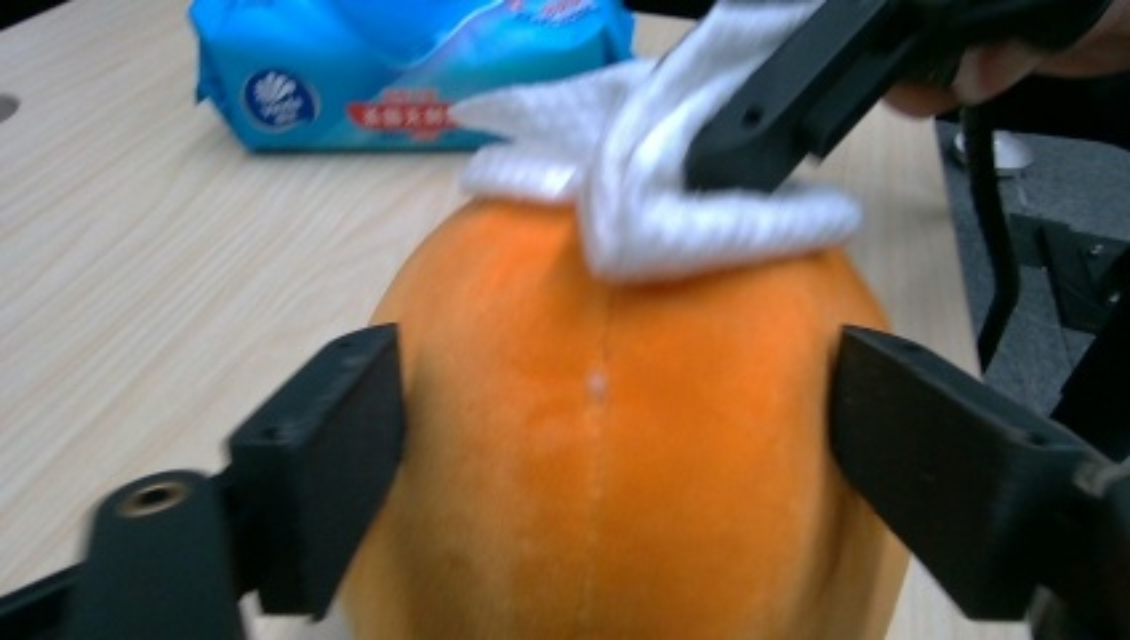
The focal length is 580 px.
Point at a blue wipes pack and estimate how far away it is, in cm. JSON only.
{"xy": [403, 65], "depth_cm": 25.9}
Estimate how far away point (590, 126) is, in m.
0.12
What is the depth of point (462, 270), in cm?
9.2
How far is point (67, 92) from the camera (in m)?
0.34
